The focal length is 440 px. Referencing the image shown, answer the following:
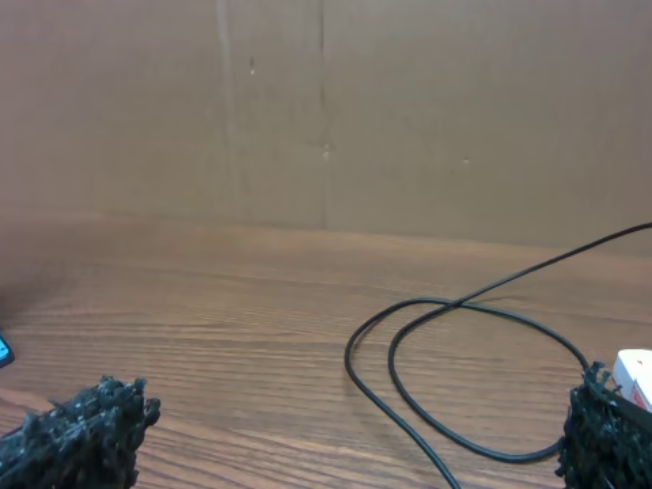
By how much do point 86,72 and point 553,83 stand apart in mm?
647

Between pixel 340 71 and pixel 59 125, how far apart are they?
460 mm

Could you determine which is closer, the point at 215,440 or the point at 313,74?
the point at 215,440

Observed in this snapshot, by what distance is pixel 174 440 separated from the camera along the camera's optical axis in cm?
32.4

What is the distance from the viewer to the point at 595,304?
45.3cm

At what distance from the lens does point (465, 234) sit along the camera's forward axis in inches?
24.07

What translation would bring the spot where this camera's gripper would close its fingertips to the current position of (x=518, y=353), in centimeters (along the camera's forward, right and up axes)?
(29.4, 16.8, -6.5)

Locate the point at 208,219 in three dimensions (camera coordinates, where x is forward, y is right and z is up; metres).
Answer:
(0.713, -0.184, 0.040)

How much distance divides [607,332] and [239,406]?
34.9 cm

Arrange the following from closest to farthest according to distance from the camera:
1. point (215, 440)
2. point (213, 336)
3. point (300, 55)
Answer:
point (215, 440)
point (213, 336)
point (300, 55)

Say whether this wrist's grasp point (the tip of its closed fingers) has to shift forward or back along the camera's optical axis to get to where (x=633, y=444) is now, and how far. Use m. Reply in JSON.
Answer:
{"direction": "back", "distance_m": 0.025}

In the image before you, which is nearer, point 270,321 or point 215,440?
point 215,440

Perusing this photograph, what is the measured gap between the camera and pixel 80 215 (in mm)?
753

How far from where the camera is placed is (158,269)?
565 mm

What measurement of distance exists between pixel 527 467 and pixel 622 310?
250mm

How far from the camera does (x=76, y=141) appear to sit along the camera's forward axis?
720 mm

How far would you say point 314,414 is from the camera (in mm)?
338

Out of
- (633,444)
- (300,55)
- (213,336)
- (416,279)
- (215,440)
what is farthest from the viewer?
(300,55)

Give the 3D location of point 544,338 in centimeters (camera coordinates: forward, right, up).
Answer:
(40.5, 20.8, -9.0)

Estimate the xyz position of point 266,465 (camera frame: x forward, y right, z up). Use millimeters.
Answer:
(300, -39, -148)

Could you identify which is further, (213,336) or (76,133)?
(76,133)

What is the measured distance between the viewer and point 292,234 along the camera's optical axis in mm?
653

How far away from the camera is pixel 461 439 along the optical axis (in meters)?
0.31

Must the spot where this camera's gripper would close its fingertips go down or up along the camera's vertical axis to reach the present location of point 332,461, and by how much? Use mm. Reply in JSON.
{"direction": "down", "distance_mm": 113}

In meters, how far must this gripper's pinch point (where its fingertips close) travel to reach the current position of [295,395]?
0.28

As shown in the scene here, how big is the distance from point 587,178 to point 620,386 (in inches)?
11.93

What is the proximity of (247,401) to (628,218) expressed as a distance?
0.52 m
